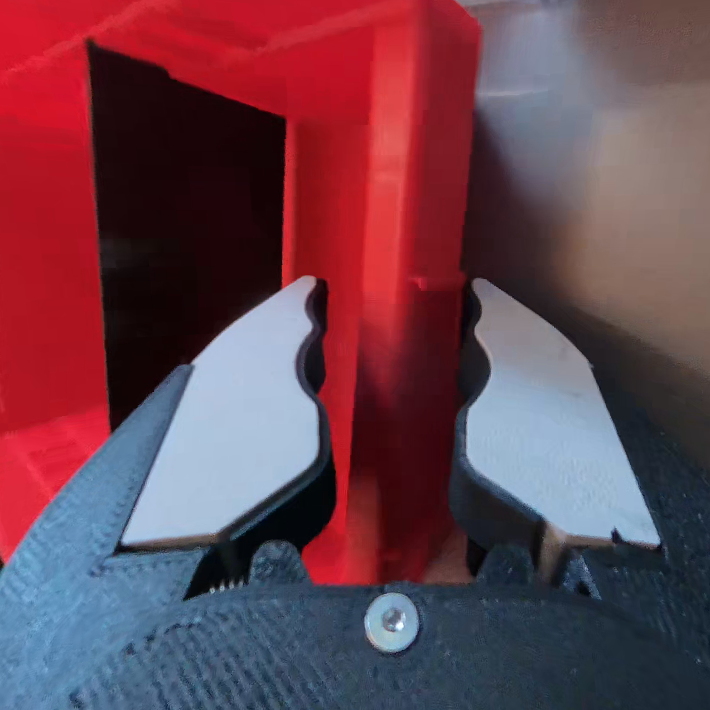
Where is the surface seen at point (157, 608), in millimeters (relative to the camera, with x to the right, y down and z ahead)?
(-23, 30, 60)

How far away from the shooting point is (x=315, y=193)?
0.586 feet

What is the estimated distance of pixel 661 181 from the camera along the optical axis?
105mm

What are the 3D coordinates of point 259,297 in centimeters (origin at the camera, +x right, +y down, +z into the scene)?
(-3.9, -2.6, 19.5)

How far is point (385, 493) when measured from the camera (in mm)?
121

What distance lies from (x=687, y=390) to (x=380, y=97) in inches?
4.21

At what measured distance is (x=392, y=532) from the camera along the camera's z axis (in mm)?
125

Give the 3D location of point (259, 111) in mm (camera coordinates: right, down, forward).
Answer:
(-36, -95, 171)

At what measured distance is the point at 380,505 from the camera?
123 mm

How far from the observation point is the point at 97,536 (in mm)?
68

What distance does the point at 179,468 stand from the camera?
0.076m

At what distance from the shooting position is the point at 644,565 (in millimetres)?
59

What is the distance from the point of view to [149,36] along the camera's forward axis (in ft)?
0.418

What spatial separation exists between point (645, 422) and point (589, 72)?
3.79 inches
